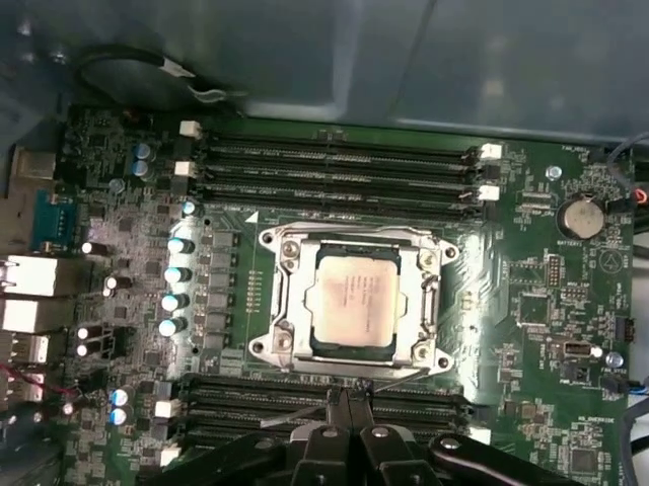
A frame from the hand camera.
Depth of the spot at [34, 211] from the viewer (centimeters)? Its depth is about 19.8cm.
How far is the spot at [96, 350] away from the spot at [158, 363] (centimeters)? My estimate is 3.1cm.
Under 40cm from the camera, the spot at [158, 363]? Yes
